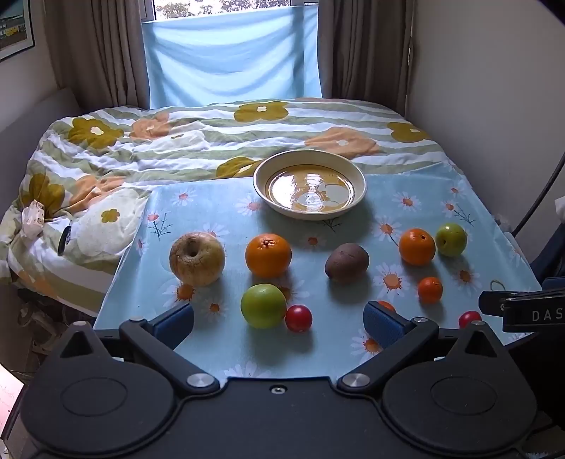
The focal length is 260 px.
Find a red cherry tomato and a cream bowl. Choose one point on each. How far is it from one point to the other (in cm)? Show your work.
Red cherry tomato: at (299, 316), depth ~ 29.0 cm
Cream bowl: at (277, 165), depth ~ 50.2 cm
Difference across the image ~ 23.9 cm
Depth difference = 50.2 - 29.0 = 21.2 cm
Straight-line distance = sqrt(difference across the image**2 + depth difference**2) = sqrt(23.9**2 + 21.2**2) = 31.9 cm
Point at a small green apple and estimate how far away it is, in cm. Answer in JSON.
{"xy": [450, 236], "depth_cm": 33.6}
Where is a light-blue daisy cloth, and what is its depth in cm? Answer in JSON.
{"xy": [424, 198], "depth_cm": 45.9}
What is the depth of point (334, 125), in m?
1.063
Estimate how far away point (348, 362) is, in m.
0.270
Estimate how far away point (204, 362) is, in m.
0.276
